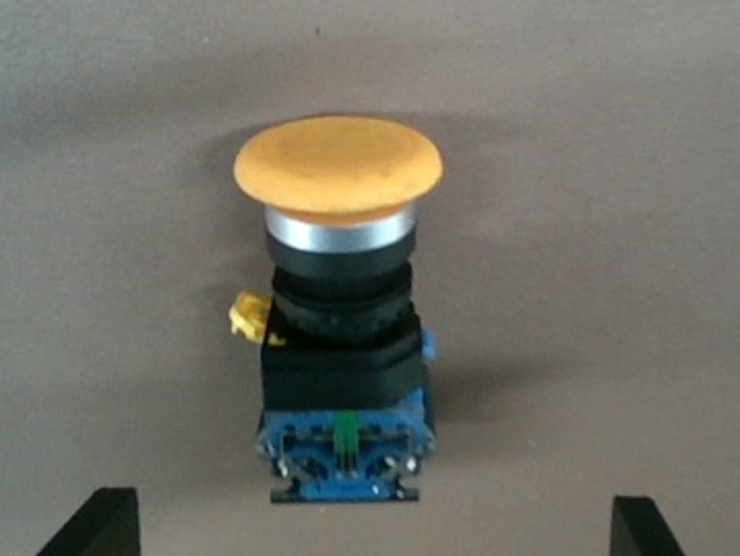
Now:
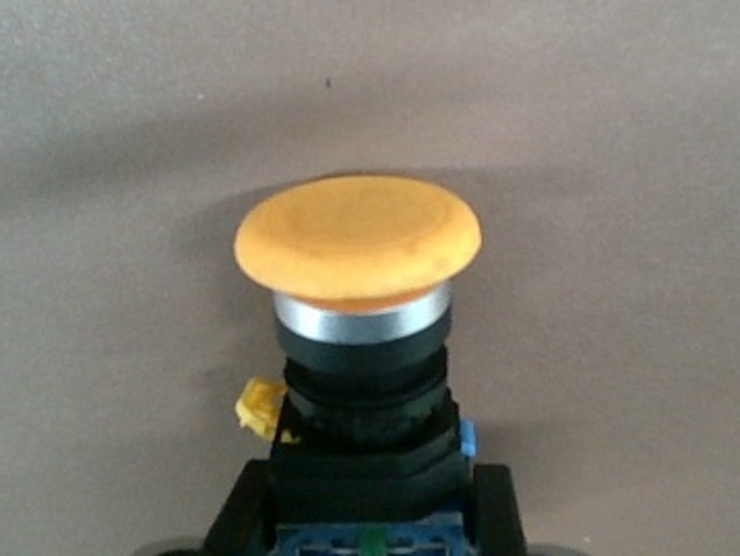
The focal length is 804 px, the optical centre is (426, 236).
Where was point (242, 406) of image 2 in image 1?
[235, 312]
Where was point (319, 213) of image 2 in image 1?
[308, 142]
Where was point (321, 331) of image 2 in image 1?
[307, 242]
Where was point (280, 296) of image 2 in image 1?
[272, 212]
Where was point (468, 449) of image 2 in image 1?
[428, 352]
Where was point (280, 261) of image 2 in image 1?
[273, 180]
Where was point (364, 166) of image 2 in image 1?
[347, 105]
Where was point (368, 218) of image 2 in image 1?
[351, 146]
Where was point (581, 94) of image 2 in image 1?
[534, 47]
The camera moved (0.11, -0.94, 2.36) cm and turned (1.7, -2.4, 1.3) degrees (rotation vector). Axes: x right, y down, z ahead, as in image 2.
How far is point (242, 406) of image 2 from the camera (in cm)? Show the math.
In image 1: (235, 312)
Lens distortion: small
Without the rotation = (235, 312) rotated by (-1.7, 2.4, -1.3) degrees = (272, 339)
Parallax in y = 339 − 406 = -67 px
Pixels from centre = 339 − 236 = 103 px
Depth = (focal length × move down − pixels from centre × move ahead) ÷ parallax = (804 × (-0.94) − 103 × 2.36) ÷ (-67) = (-755.76 − 243.08) ÷ (-67) = -998.84 ÷ (-67) = 14.9 cm
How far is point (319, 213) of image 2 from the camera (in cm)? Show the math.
In image 1: (308, 142)
Lens distortion: small
Without the rotation = (308, 142) rotated by (-1.7, 2.4, -1.3) degrees = (341, 169)
Parallax in y = 169 − 213 = -44 px
Pixels from centre = 169 − 236 = -67 px
Depth = (focal length × move down − pixels from centre × move ahead) ÷ parallax = (804 × (-0.94) − (-67) × 2.36) ÷ (-44) = (-755.76 − (-158.12)) ÷ (-44) = -597.64 ÷ (-44) = 13.6 cm
